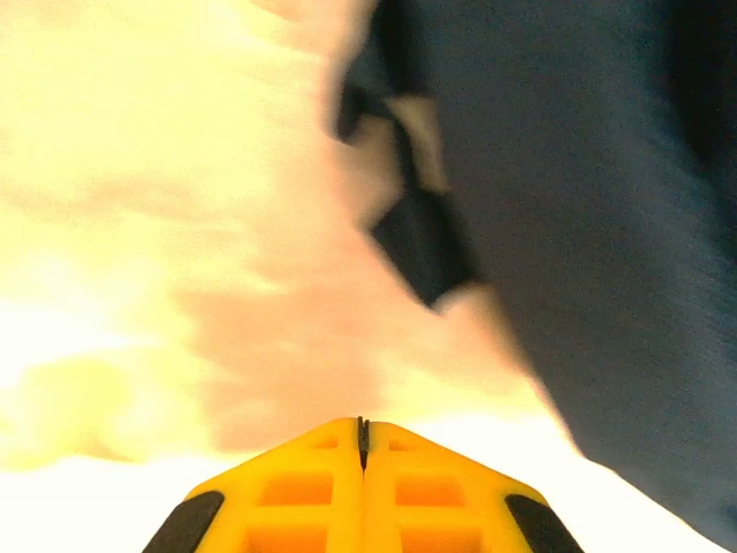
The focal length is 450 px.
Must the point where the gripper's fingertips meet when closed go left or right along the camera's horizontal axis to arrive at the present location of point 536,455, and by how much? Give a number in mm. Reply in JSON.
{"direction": "right", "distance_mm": 45}

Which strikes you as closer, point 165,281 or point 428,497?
point 428,497

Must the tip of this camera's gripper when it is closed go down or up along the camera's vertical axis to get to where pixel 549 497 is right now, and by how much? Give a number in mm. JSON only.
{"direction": "down", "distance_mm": 24}

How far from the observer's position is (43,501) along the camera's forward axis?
0.107 m

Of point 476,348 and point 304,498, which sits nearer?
point 304,498

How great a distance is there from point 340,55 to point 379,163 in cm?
2.6

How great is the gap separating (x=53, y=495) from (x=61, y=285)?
51 mm

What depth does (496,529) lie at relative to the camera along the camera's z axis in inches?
2.21

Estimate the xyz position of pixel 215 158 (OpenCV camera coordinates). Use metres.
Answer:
(-0.033, -0.028, 0.104)

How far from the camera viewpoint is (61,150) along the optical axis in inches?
3.95

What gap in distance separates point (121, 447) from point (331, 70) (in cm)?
10.2

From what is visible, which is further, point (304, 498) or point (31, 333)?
point (31, 333)

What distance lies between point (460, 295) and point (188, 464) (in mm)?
78

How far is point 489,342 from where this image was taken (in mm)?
115

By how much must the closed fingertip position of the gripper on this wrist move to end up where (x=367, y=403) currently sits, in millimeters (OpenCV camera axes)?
(1, -4, 19)

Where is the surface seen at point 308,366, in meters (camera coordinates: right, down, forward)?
(-0.013, 0.021, 0.110)

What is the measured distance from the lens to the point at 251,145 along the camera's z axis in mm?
105

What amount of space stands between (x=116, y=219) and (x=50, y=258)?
0.057 ft

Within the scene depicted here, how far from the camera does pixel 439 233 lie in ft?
0.330

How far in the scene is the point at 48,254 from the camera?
0.335 feet

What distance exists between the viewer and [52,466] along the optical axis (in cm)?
10.6

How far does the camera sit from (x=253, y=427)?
0.362ft

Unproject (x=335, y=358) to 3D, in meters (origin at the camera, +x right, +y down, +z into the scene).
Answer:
(-0.006, 0.019, 0.111)

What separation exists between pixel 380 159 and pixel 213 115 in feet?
0.130

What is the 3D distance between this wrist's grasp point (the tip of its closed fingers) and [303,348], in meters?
0.028
